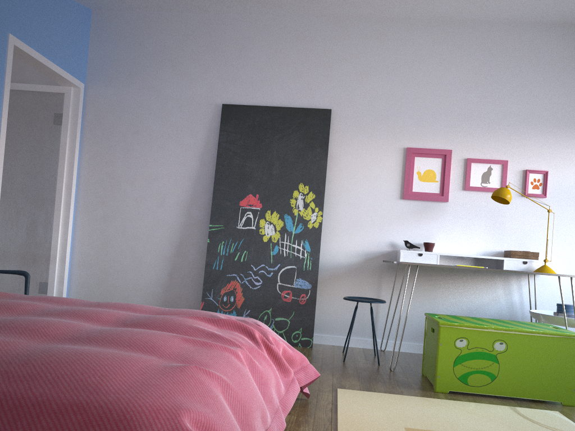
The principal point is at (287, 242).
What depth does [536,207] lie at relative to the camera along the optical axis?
13.5 ft

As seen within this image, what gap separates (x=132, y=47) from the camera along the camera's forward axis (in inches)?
177

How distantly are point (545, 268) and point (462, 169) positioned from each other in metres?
1.03

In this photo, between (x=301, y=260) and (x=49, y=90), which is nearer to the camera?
(x=301, y=260)

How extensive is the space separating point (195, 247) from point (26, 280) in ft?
4.84

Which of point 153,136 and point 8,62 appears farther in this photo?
point 153,136

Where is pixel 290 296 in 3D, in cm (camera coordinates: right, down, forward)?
(2, 44, 409)

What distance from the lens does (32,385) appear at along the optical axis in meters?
1.05

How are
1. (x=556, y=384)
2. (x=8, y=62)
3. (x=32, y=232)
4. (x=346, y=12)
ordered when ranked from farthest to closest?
(x=32, y=232) → (x=346, y=12) → (x=8, y=62) → (x=556, y=384)

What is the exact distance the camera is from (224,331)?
188 cm

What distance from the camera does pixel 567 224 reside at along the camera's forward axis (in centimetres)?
408

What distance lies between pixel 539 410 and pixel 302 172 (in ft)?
8.10

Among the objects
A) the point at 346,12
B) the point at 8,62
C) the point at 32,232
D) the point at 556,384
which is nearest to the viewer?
the point at 556,384

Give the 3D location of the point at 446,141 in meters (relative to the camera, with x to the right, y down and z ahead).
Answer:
(1.34, -0.85, 4.19)

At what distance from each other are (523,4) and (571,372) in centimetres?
261

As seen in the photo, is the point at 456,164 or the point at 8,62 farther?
the point at 456,164

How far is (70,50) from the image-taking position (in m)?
4.23

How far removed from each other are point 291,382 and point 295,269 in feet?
6.96

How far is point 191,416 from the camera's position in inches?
41.5

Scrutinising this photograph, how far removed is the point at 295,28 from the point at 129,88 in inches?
61.9

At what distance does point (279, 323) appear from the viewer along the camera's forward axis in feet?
13.4

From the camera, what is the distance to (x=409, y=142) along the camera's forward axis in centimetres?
422

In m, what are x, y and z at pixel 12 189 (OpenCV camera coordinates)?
(-2.44, -0.47, 4.41)
